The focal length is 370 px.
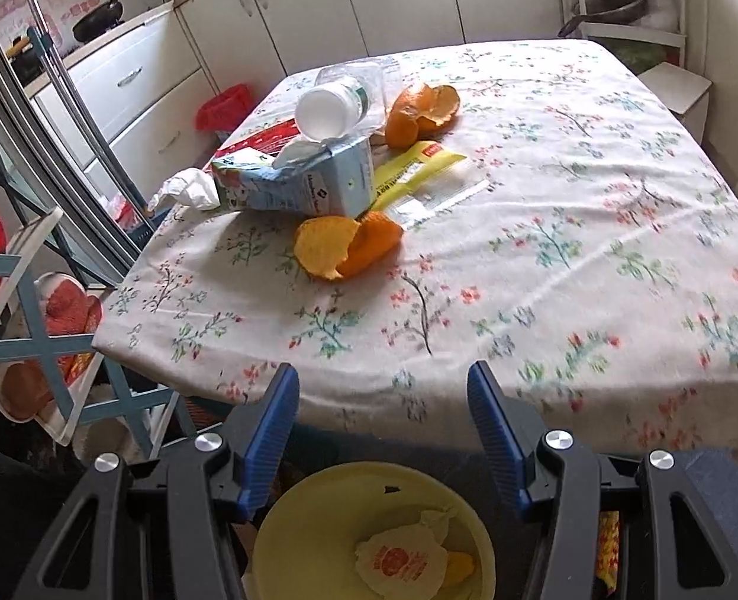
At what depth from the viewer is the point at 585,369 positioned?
131 millimetres

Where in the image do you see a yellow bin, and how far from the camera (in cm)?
[295,566], 31.3 cm

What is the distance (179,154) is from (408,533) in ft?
4.826

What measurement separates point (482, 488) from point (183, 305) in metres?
0.467

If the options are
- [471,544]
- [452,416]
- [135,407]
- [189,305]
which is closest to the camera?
[452,416]

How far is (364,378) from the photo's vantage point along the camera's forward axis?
0.162m

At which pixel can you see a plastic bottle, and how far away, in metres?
(334, 107), 0.203 metres

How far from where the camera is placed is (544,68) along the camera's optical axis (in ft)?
1.030

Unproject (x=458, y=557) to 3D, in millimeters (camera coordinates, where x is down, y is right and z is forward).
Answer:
(354, 117, 395)

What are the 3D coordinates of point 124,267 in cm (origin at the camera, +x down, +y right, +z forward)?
(-5.9, -50.0, 62.1)

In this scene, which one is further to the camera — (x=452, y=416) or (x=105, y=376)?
(x=105, y=376)

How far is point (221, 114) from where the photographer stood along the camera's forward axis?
1.232 meters

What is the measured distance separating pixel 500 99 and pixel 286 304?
0.269 meters

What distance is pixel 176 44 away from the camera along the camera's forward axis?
3.586 ft

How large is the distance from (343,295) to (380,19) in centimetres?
129.0

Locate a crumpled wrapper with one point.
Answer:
[405,560]

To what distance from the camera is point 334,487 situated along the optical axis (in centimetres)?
33.0

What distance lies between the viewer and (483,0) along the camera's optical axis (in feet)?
2.830

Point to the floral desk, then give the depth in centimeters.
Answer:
(561, 240), 17.4 centimeters

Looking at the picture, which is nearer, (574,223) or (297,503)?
(574,223)

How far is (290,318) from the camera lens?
19.7 centimetres
